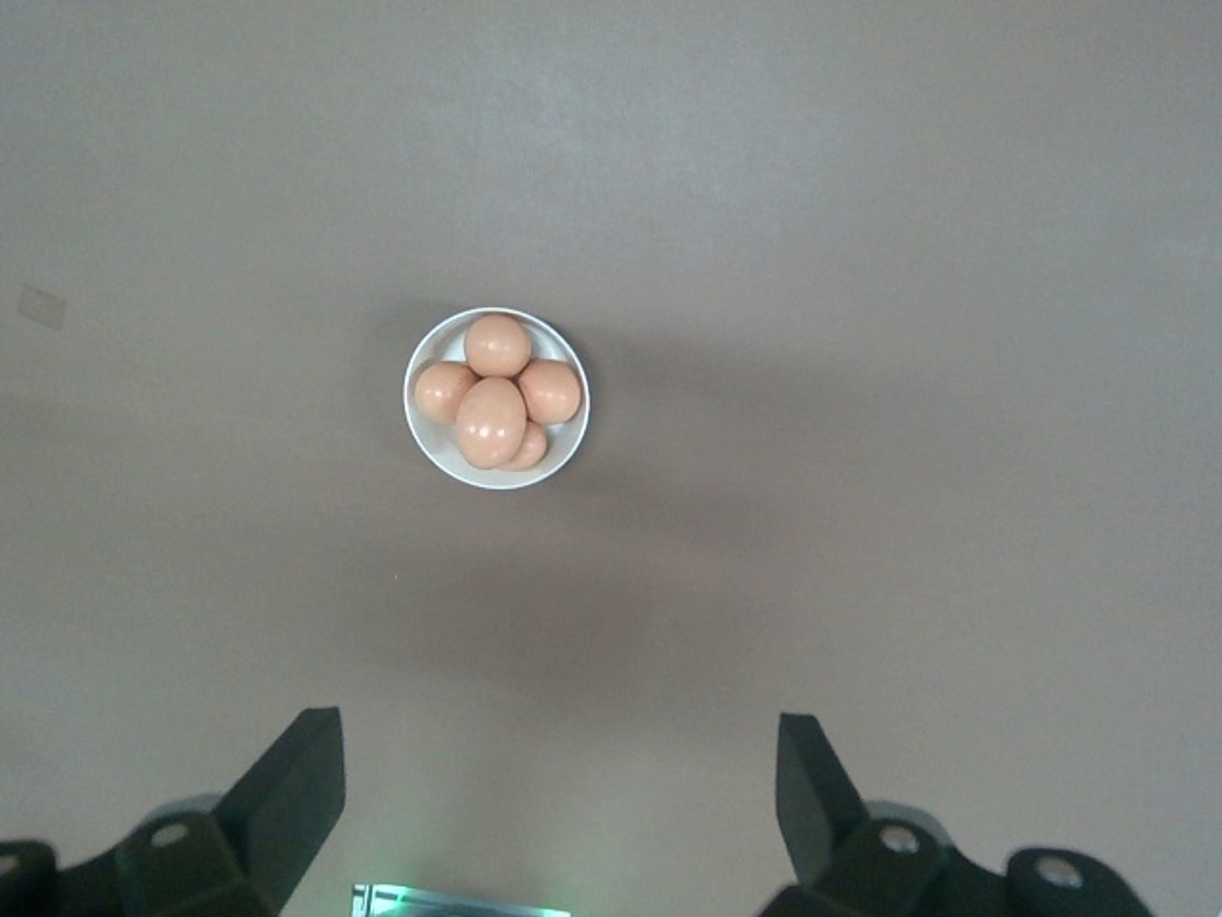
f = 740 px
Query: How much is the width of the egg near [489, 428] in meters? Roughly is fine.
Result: 0.04 meters
